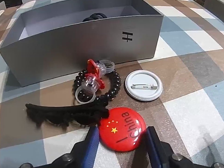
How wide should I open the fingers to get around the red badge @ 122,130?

About 3.9 cm.

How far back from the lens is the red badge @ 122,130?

About 11.8 cm.

